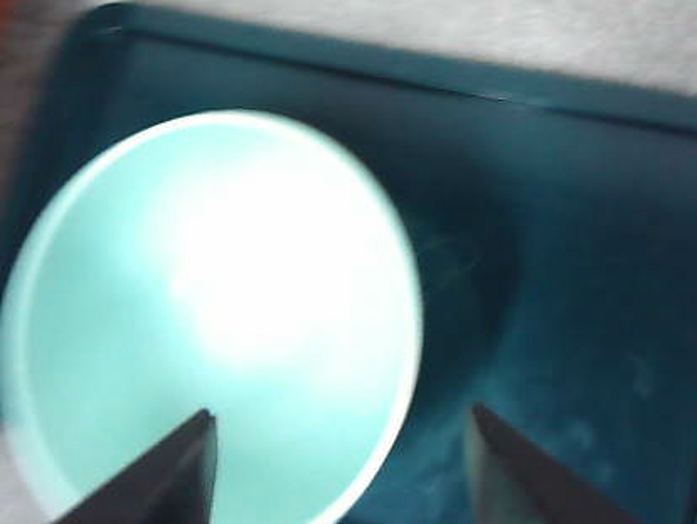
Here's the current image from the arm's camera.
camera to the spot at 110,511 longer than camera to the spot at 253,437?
Nope
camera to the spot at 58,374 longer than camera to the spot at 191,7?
Nope
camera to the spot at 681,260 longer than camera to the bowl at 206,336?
Nope
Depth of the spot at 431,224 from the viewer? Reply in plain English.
The range from the camera to the spot at 431,224 is 0.25 m.
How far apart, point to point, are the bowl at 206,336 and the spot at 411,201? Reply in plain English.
A string stretched from the bowl at 206,336 to the spot at 411,201 would measure 0.08 m.
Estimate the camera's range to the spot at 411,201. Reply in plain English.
Seen from the camera, the spot at 411,201 lies at a depth of 0.25 m.
